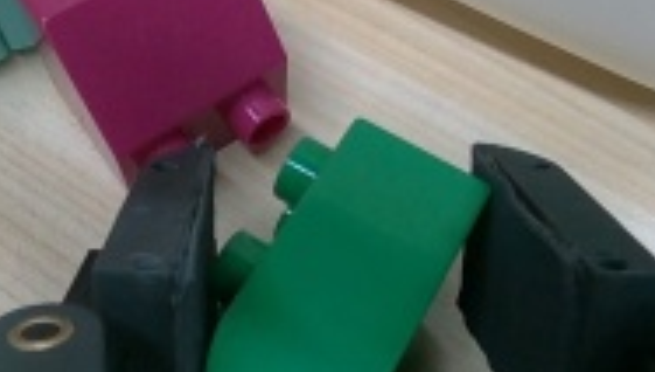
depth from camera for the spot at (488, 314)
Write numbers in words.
nine centimetres
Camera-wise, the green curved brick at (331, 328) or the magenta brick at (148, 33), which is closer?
the green curved brick
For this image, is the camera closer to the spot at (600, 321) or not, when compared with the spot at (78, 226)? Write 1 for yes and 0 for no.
1
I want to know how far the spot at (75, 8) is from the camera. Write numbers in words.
ten centimetres
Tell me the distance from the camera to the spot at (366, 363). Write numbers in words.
eight centimetres
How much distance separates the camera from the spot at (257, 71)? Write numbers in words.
twelve centimetres
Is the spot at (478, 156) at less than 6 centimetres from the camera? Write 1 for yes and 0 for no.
0
